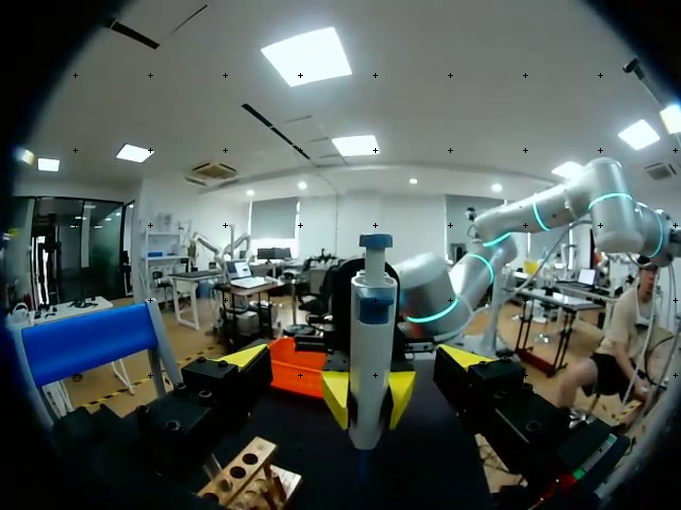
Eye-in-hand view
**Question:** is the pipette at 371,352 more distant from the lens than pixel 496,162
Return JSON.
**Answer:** {"value": false}

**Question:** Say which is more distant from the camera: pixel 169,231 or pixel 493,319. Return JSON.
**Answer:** {"value": "pixel 169,231"}

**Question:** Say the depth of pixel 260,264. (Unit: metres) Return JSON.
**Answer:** {"value_m": 5.50}

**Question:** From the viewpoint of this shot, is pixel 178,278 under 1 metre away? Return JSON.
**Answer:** {"value": false}

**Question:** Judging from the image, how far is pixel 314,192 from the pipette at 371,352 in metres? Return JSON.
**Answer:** {"value_m": 5.59}

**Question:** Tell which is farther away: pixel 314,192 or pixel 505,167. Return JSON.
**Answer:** {"value": "pixel 314,192"}

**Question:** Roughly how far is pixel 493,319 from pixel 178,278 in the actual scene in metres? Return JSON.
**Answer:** {"value_m": 3.95}

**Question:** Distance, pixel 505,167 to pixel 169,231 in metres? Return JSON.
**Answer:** {"value_m": 6.46}

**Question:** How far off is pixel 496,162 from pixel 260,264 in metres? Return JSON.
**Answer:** {"value_m": 5.66}

